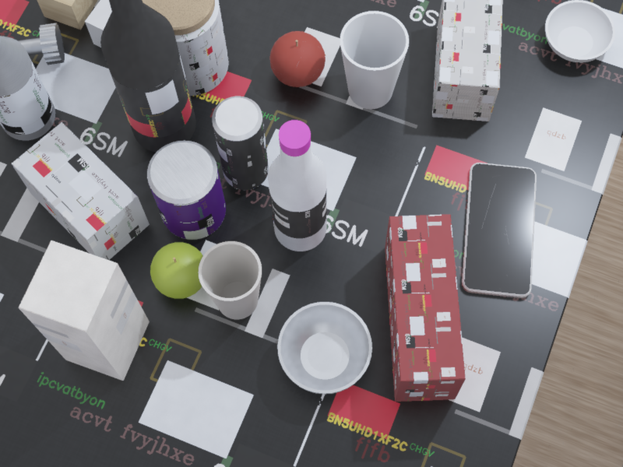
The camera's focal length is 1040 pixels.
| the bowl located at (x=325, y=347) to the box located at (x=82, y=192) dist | 31.1 centimetres |
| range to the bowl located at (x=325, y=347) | 113.4 centimetres |
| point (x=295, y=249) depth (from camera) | 117.6 centimetres |
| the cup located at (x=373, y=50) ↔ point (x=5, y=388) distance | 56.4 centimetres |
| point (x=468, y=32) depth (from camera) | 118.9 centimetres |
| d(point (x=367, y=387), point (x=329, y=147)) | 29.0 centimetres |
